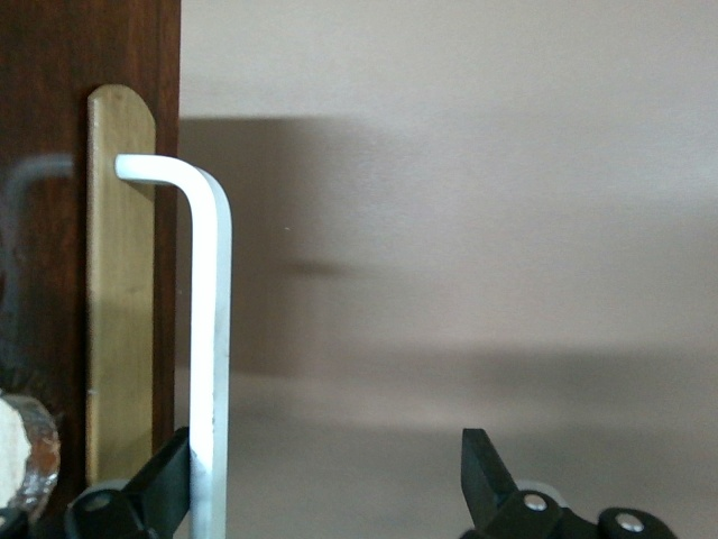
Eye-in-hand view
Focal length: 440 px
the spot at pixel (300, 255) distance from viewpoint - 11.1 inches.
the spot at pixel (219, 23) distance from viewpoint - 11.0 inches.
the spot at pixel (336, 383) distance from viewpoint - 11.1 inches.
